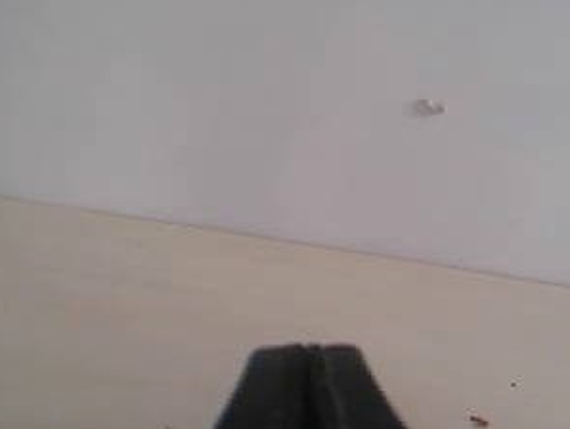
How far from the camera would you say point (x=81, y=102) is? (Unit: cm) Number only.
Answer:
66.8
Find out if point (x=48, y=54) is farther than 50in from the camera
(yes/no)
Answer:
no
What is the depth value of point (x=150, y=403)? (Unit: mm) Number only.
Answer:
505
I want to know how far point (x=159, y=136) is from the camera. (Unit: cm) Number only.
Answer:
68.2
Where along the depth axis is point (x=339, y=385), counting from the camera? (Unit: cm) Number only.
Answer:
10.3
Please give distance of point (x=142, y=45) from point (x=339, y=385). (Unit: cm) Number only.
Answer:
57.2
